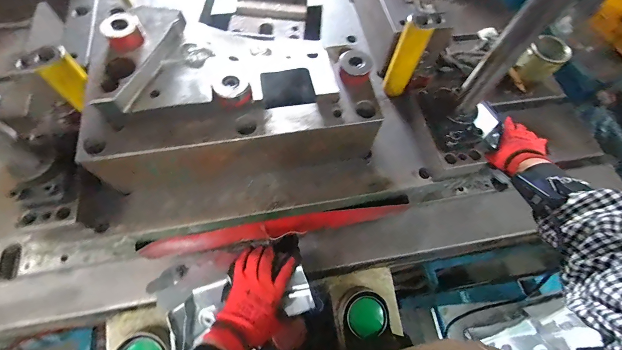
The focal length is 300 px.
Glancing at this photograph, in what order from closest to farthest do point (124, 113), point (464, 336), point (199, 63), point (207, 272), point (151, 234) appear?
point (124, 113), point (199, 63), point (151, 234), point (207, 272), point (464, 336)

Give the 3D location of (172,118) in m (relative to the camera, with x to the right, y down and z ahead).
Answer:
(-0.170, -0.069, 0.363)

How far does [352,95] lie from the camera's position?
16.01 inches

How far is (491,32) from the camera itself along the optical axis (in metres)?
0.705

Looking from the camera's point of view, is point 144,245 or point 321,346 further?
point 321,346

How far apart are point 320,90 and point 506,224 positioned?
1.694 feet

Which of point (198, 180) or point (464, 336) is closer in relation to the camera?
point (198, 180)

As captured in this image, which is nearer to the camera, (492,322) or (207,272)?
(207,272)

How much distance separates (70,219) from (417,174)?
19.27 inches

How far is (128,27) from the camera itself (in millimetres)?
341

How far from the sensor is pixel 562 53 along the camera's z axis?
64.8 centimetres

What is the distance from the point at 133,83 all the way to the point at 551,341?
112.1cm

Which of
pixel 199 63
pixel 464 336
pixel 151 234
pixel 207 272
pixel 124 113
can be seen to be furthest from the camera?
pixel 464 336

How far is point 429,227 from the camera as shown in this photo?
0.642 meters

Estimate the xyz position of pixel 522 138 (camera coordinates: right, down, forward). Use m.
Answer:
(0.380, -0.066, 0.533)

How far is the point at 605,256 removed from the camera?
0.307m

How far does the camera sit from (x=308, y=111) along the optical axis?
15.40 inches

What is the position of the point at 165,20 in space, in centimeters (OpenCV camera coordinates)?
(-18.5, -19.6, 37.7)

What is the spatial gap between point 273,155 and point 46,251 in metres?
0.333

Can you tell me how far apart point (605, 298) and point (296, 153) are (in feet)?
1.252

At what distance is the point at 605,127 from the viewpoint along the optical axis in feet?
4.392

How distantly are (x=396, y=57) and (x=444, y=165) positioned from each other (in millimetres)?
189

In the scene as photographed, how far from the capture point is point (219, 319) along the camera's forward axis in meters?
0.392
